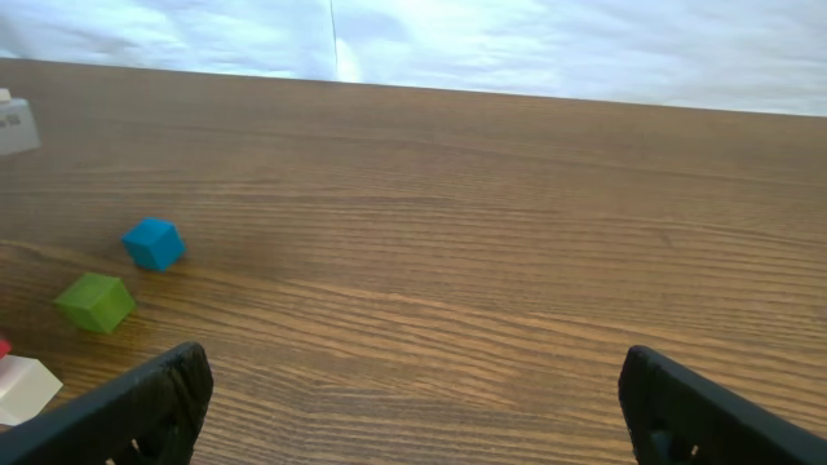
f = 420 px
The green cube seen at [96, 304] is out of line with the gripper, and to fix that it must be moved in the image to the right.
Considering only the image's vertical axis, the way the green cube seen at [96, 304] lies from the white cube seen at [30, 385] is up.
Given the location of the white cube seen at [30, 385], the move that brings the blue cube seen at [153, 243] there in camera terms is 17 mm to the left, 75 mm down and 79 mm back.
